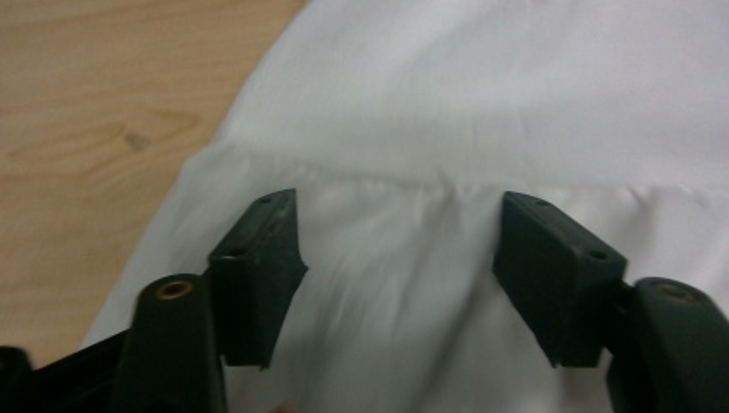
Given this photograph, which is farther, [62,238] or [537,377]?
[62,238]

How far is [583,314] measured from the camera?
68 millimetres

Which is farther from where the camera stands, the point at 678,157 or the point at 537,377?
the point at 678,157

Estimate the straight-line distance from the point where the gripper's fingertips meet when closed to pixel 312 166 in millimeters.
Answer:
33

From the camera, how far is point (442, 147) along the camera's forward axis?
117 millimetres

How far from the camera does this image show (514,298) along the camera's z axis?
8.6 centimetres

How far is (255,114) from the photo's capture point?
125 mm

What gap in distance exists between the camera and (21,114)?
0.13 m

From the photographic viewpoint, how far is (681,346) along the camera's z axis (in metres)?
0.05

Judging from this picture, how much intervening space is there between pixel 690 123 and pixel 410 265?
0.353 feet

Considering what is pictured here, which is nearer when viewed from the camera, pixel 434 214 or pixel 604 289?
pixel 604 289

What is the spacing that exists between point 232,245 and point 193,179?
4.7 cm

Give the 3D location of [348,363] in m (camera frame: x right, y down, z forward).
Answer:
(-0.004, 0.036, 0.084)

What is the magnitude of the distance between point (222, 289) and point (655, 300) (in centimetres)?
7.4

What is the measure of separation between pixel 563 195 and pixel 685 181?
0.04m

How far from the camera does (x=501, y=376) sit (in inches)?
3.28

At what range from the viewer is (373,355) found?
0.09 m

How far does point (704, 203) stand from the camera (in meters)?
0.10

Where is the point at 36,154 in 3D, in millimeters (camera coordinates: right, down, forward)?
(-110, -18, 124)

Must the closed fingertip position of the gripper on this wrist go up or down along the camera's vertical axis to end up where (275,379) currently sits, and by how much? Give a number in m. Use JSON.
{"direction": "down", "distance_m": 0.032}

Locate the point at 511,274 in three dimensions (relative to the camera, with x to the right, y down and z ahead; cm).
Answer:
(3.5, 1.6, 8.9)

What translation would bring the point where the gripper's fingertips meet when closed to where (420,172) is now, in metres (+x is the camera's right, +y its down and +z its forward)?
(0.007, -0.017, -0.003)

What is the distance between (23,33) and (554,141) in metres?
0.20

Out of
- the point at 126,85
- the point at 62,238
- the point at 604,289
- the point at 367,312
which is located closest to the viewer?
the point at 604,289

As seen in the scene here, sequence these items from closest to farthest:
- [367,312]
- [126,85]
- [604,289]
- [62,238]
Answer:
[604,289] → [367,312] → [62,238] → [126,85]

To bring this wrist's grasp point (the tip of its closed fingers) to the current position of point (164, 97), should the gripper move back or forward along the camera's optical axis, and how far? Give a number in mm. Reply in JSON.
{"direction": "forward", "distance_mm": 22}

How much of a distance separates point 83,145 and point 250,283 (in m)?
0.10
